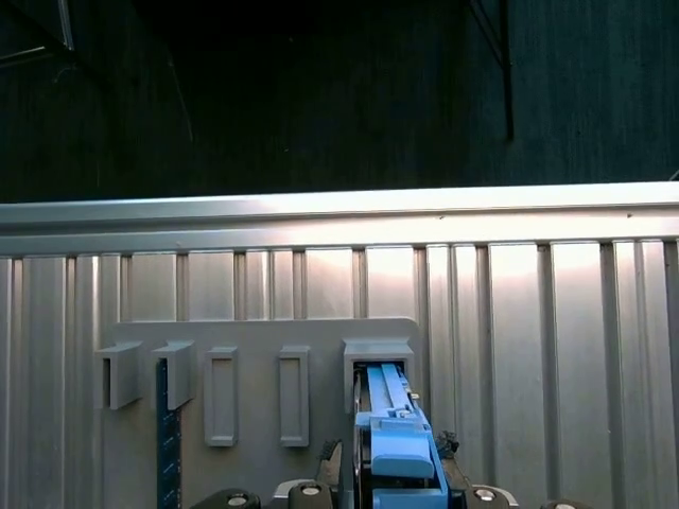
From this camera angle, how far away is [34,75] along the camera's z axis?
3.839 feet

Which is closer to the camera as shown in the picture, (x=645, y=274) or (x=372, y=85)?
(x=645, y=274)

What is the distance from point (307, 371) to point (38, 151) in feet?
4.19

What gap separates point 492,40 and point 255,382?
43.43 inches

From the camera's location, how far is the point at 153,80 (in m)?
1.15

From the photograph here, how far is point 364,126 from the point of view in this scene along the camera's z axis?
3.625ft

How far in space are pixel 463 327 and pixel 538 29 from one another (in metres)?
1.13

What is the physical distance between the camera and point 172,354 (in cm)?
25.1

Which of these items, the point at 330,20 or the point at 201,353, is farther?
the point at 330,20

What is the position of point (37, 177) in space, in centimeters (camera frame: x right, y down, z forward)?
(-84.4, -22.8, 116.0)

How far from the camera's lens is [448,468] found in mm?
116

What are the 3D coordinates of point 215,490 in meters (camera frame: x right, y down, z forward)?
(-0.079, 0.148, 0.266)

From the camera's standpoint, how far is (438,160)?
1.09m

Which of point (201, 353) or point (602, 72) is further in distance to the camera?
point (602, 72)

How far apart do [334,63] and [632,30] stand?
2.551ft

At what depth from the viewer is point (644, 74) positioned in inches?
42.16

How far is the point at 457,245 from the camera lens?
274 millimetres
